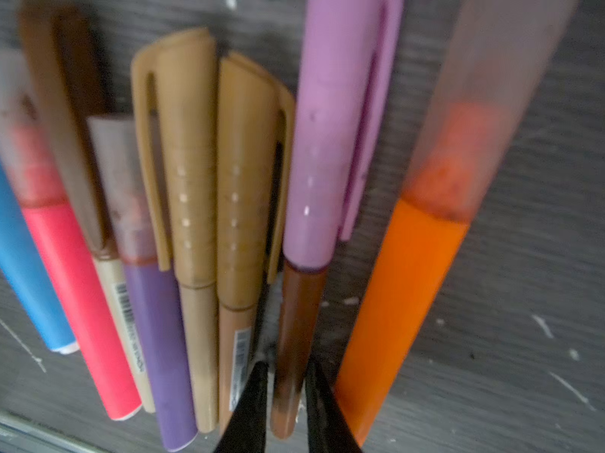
The point at (570,311) to the lilac-capped brown pen near (301,313), how far? Approx. 71 mm.
I'd like the distance from the camera to the point at (363,279). Approx. 76 mm.
Between the point at (435,314) and the point at (486,290), what's the distance? Approx. 15 mm.
Tell me the distance from the viewpoint to the lilac-capped brown pen near (301,313). Approx. 71 mm.
What's the distance to the point at (435,314) from the camera position? Approx. 77 mm.
I'm trying to figure out if the point at (225,248) or the point at (510,412) is closer to the camera. Which? The point at (225,248).
The point at (510,412) from the point at (363,279), distance? Approx. 69 mm.
Find the depth of the point at (570,311). Approx. 71 mm.
